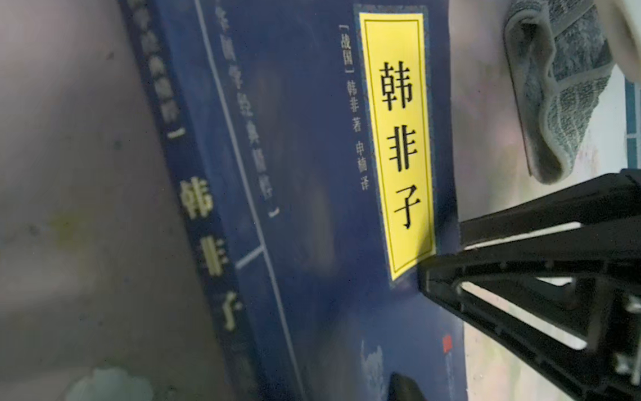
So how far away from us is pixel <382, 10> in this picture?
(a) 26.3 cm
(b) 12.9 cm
b
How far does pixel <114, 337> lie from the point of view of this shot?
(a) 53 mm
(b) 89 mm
b
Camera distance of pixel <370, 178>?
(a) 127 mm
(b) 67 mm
a
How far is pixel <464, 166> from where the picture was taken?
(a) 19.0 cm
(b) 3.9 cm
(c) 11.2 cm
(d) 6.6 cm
a
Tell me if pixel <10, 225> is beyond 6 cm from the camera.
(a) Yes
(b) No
a
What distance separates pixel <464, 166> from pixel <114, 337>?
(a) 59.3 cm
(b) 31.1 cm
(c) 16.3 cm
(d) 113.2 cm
c
